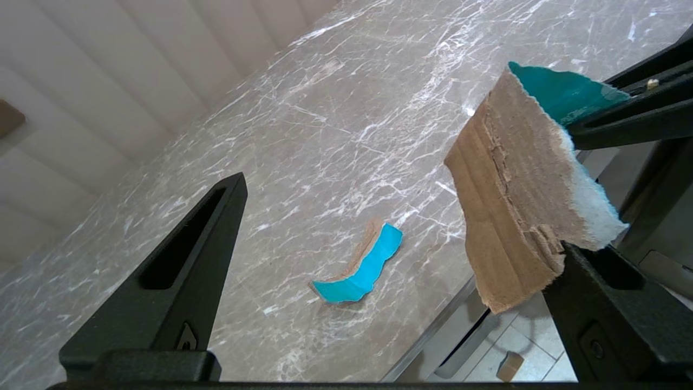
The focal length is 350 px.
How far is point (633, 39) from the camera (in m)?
0.393
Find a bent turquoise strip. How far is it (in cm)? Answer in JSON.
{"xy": [364, 267], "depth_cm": 34.2}
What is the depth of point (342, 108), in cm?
49.5
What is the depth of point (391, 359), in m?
0.292
